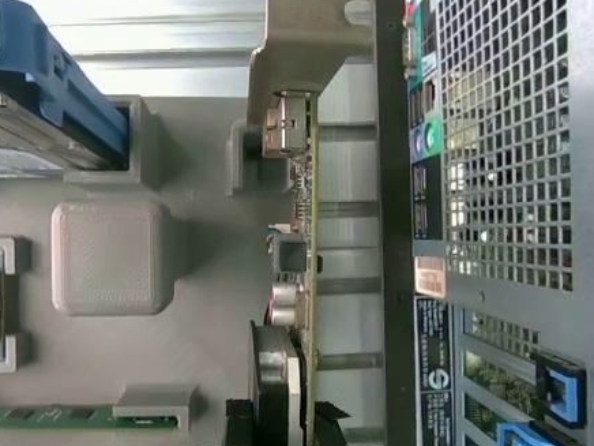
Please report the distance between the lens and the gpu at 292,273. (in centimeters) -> Roughly 14.8cm.
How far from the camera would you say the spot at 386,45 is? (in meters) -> Roughly 0.272m.
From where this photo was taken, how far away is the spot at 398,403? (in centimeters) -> Roughly 26.9cm.
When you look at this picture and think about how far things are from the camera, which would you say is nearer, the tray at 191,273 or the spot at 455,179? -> The spot at 455,179.
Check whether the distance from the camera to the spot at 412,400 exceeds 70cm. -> Nope.
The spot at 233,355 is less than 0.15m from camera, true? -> Nope.
